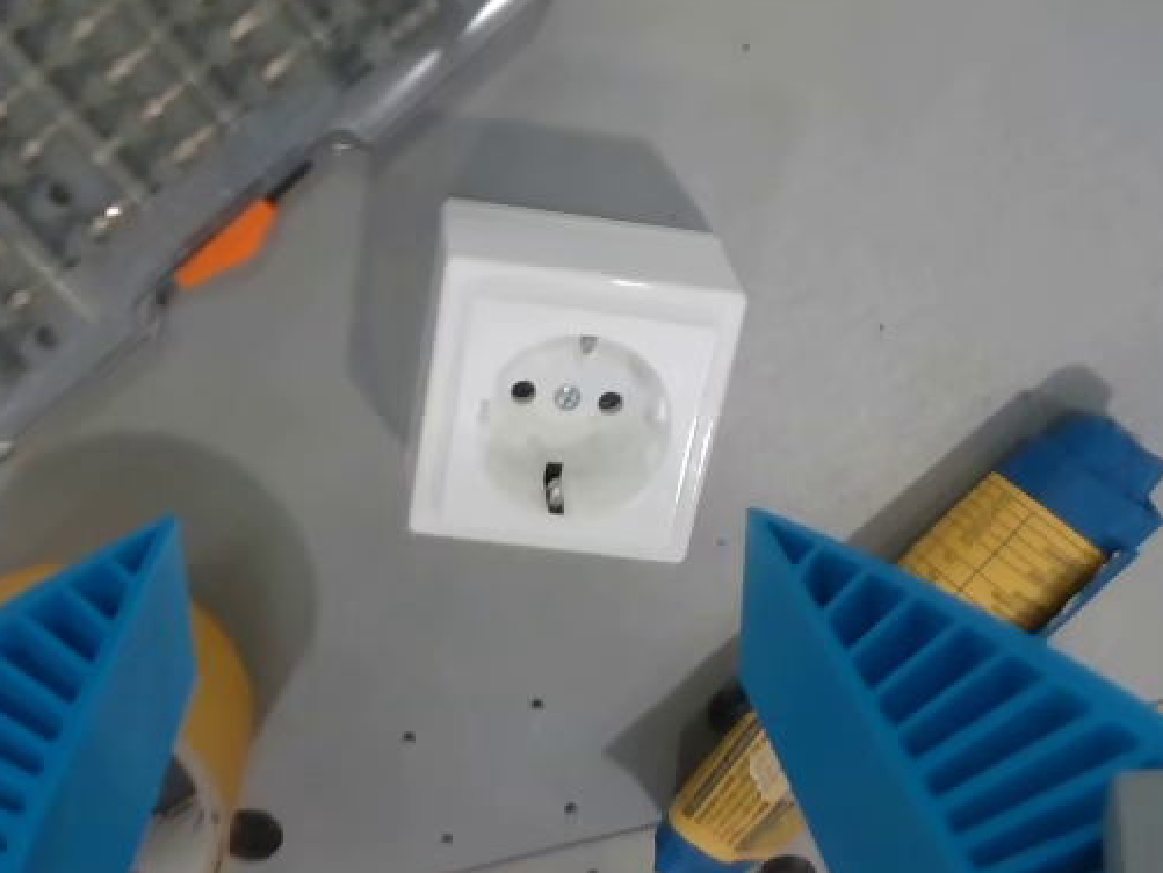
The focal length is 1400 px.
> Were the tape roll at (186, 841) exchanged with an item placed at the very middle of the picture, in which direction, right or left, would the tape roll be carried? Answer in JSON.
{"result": "right"}
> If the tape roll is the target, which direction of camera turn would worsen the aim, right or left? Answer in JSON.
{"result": "right"}
